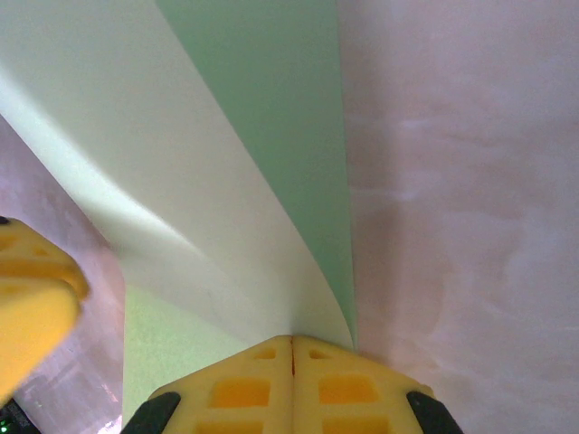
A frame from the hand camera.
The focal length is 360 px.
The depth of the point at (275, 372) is 71 millimeters.
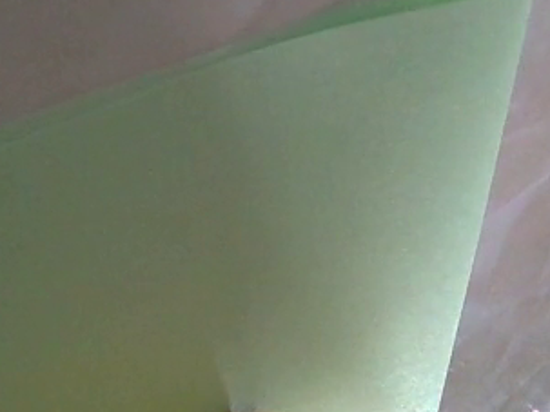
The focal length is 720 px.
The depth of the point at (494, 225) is 120 millimeters.
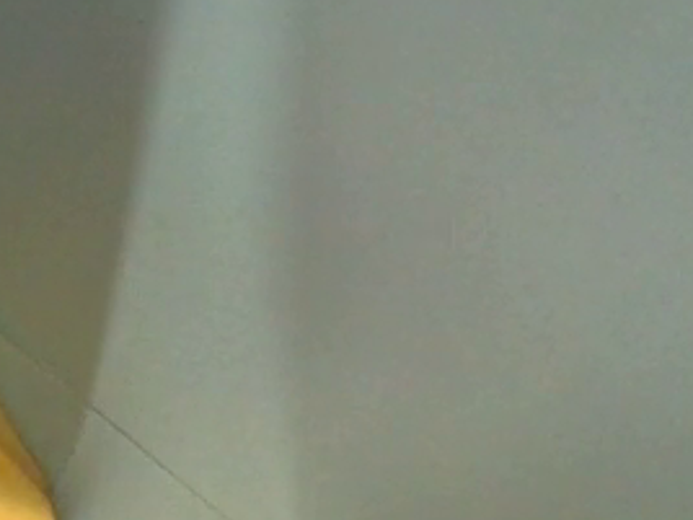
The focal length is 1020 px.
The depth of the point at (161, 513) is 103 millimeters.
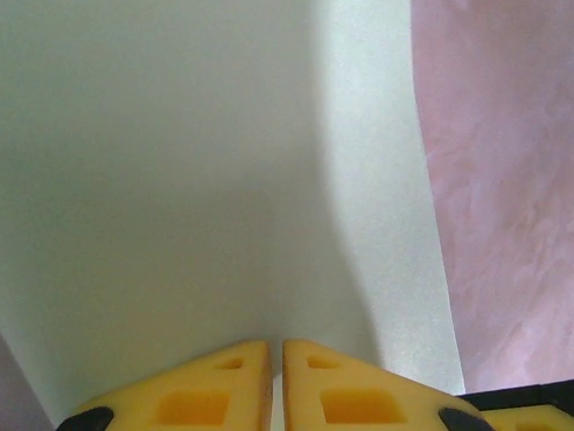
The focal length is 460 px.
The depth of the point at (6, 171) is 60 millimeters.
